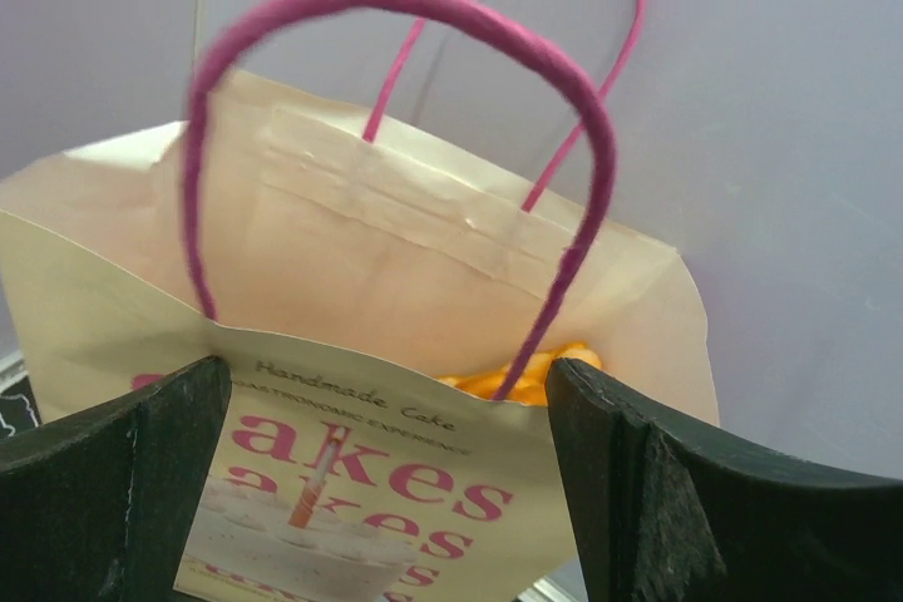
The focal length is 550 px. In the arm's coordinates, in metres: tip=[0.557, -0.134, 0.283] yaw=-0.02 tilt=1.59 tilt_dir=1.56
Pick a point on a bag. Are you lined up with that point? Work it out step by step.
Bag: pixel (373, 260)
Where the gripper would land if lowered straight down: (371, 396)
Offset right in the image: about 0.012 m
Offset up in the image: about 0.112 m
Image right, in the arm's axes = (cos(yaw), sin(yaw)) = (cos(-0.02), sin(-0.02)) = (1.000, -0.020)
Image up, in the arm's axes = (-sin(yaw), cos(yaw)) = (0.020, 1.000)
Move = offset right * image right + offset up * image up = 0.012 * (1.000, -0.020) + 0.112 * (0.020, 1.000) = (0.014, 0.112) m
New position = tip + move = (0.557, -0.134) + (0.014, 0.112) = (0.571, -0.022) m
Length of the move = sqrt(0.014^2 + 0.112^2) = 0.113 m
Lined up (within 0.02 m)? 0.113 >= 0.02, so no
